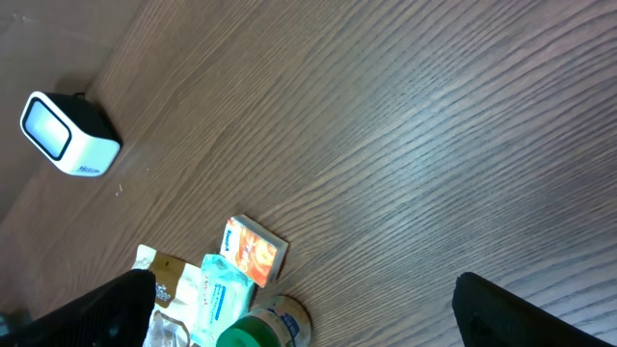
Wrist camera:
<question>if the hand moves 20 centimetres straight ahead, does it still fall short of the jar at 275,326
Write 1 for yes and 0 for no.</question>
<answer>0</answer>
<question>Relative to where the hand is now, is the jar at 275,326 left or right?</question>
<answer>left</answer>
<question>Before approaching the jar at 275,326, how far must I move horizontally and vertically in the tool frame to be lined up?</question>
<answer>3.1 centimetres left, 19.6 centimetres down</answer>
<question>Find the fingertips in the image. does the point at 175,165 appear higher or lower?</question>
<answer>higher</answer>
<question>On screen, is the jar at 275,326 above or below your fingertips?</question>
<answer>below</answer>
